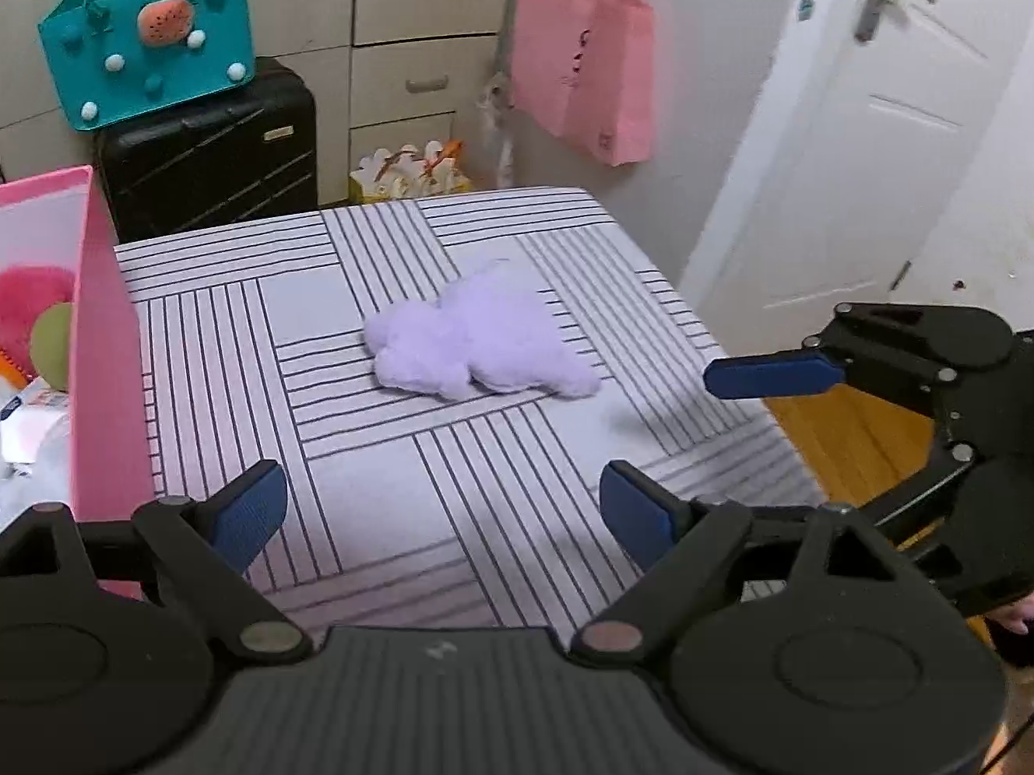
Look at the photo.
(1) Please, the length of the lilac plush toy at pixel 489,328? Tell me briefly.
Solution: Roughly 104 mm at its longest.
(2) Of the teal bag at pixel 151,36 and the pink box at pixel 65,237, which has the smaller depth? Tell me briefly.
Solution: The pink box is nearer the lens.
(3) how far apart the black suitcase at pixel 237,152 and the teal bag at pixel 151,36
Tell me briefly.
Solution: Roughly 235 mm.
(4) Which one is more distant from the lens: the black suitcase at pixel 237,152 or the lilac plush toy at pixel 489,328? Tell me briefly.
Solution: The black suitcase is more distant.
